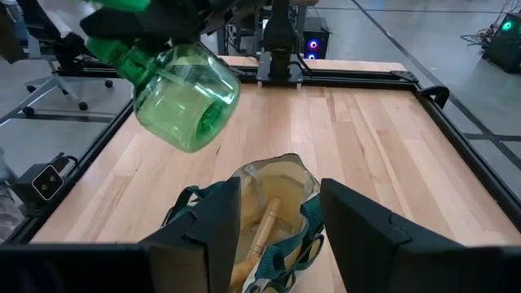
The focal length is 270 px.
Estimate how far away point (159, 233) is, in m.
0.063
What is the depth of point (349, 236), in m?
0.079
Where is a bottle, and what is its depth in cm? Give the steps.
Location: (187, 86)
Edge pixels: (124, 43), (221, 129)
Size in the image = √((221 − 124)² + (129 − 43)²) = 130 px
True size ≈ 9.9 cm
Distance = focal length × true size ÷ size in the image = 270 × 9.9 ÷ 130 = 20.6 cm
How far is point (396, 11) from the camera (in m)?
4.468
